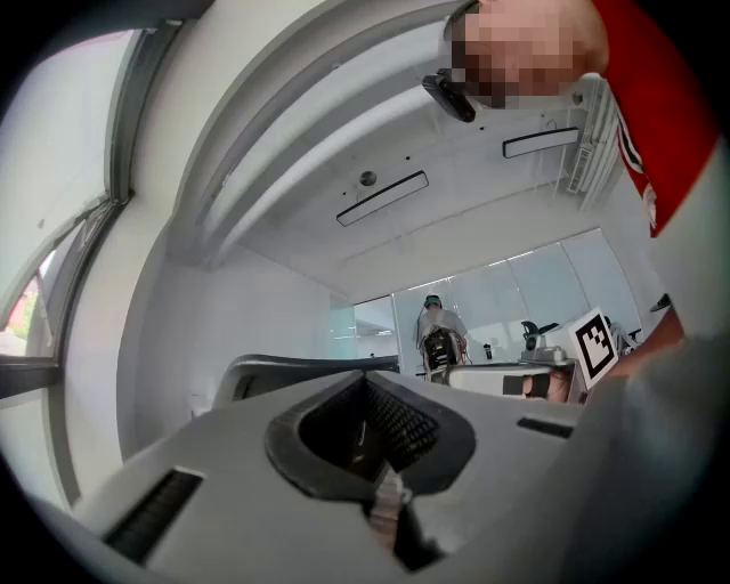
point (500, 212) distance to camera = 8.4 ft
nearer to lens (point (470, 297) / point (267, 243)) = point (267, 243)
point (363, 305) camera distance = 12.3 ft
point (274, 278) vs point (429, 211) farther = point (429, 211)
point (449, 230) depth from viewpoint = 9.8 ft
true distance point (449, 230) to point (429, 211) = 1.8 ft
